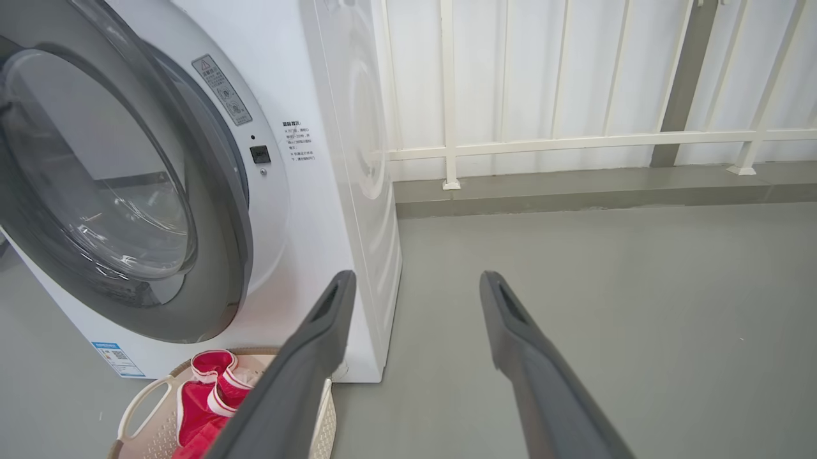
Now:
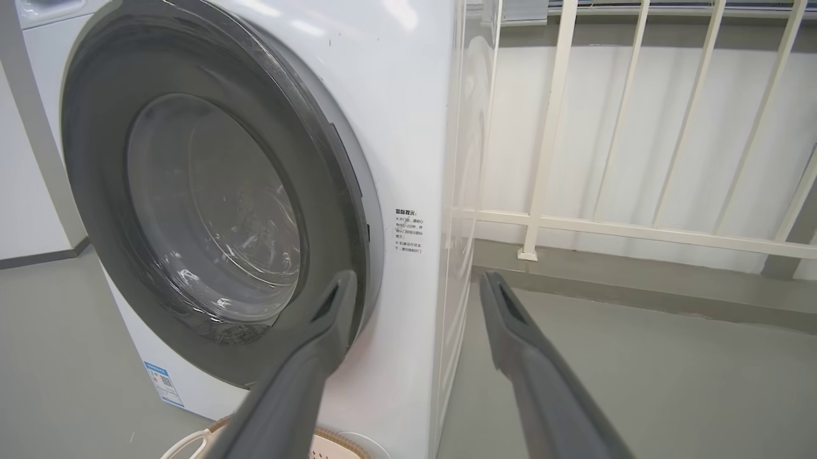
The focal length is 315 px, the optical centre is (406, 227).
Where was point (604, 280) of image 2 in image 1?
[520, 193]
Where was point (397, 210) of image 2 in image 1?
[284, 123]
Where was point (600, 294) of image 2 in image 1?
[518, 205]
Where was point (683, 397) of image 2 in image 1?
[585, 268]
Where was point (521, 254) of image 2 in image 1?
[445, 185]
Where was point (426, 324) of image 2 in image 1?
[336, 224]
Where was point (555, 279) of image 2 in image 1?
[478, 200]
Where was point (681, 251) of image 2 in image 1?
[581, 157]
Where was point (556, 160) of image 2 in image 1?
[462, 90]
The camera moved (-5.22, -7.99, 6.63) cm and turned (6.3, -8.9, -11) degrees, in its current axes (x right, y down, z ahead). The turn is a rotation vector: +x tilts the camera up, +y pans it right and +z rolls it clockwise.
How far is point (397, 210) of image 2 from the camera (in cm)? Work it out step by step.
Match in image 1: (284, 123)
Lens distortion: small
Corrected for the turn = (284, 123) rotated by (-6.3, 8.9, 11) degrees = (357, 148)
Parallax in y = 148 − 210 = -62 px
Pixels from centre = 148 − 227 = -79 px
Depth = (focal length × move down − pixels from centre × move ahead) / parallax = (315 × (-7.99) − (-79) × 6.63) / (-62) = (-2516.85 − (-523.77)) / (-62) = -1993.08 / (-62) = 32.1 cm
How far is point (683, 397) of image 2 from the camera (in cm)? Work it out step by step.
Match in image 1: (585, 268)
Lens distortion: too large to triangulate
Depth by eye ≈ 66.8 cm
